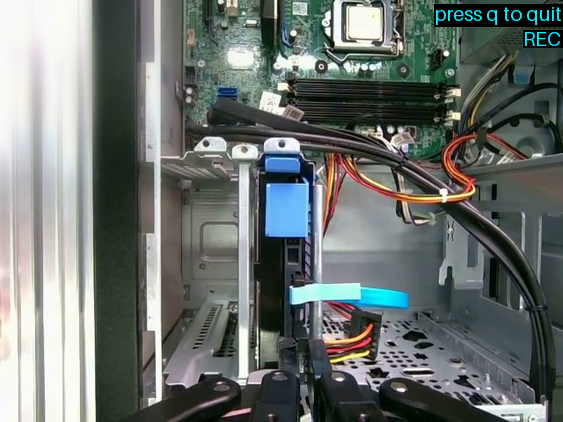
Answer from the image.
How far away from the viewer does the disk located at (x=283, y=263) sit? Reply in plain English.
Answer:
The z-distance from the camera to the disk located at (x=283, y=263) is 175 mm.
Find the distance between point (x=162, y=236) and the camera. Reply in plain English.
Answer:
The estimated depth of point (x=162, y=236) from the camera is 249 mm.
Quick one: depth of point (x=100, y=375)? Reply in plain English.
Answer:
The camera sees point (x=100, y=375) at a depth of 150 mm.
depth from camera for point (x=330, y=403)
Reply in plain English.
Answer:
From where the picture was taken, point (x=330, y=403) is about 98 mm away.
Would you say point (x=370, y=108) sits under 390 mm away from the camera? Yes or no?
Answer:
yes
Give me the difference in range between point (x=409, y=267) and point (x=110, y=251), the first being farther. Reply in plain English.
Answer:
Point (x=409, y=267) sits deeper in the scene than point (x=110, y=251), by 186 mm.
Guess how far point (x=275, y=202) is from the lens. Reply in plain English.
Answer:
The distance from the camera to point (x=275, y=202) comes out to 169 mm.
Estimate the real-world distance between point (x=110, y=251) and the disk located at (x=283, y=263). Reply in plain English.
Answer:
As the crow flies, point (x=110, y=251) to the disk located at (x=283, y=263) is 80 mm.
